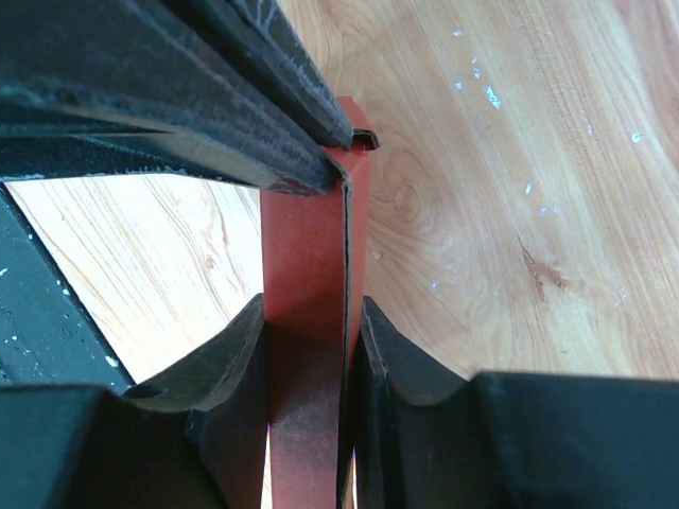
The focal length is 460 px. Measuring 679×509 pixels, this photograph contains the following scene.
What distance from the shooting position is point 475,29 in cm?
16.8

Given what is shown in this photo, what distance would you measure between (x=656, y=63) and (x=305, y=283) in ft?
0.502

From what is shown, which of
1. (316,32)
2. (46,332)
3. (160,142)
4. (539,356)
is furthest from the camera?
(46,332)

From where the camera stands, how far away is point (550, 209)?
184mm

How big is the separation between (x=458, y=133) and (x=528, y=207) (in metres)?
0.041

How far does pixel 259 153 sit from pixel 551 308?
171 millimetres

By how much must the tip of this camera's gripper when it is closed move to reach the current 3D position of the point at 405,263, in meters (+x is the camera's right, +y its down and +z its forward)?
(0.044, -0.013, 0.049)

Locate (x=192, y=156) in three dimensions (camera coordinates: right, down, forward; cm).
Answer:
(-2.0, -1.3, 6.0)

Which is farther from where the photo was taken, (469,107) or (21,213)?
(21,213)

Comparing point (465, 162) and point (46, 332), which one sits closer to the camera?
point (465, 162)

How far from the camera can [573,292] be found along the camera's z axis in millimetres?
193

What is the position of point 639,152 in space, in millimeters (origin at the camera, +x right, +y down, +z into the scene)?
(111, -38, 175)

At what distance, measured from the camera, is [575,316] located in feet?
0.644

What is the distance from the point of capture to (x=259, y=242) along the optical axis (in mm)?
202

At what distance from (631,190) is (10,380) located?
31.1cm

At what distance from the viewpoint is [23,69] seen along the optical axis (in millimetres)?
32

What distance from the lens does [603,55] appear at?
0.546ft

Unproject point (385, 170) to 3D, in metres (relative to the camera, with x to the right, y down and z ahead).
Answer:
(0.018, -0.034, 0.187)

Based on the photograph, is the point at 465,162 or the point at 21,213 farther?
the point at 21,213

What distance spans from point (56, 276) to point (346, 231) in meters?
0.188

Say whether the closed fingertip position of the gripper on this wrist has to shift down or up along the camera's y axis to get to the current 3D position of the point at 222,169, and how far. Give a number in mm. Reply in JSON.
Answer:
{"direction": "up", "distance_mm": 30}

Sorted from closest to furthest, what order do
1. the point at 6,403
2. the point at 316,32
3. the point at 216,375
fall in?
the point at 6,403, the point at 216,375, the point at 316,32

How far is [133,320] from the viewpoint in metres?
0.222

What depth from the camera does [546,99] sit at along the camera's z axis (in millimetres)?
172

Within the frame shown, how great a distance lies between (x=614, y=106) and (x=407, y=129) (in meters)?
0.074

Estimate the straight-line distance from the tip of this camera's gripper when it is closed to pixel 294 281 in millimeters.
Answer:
46

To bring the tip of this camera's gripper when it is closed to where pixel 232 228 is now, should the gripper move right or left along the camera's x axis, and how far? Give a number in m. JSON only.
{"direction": "left", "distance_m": 0.032}
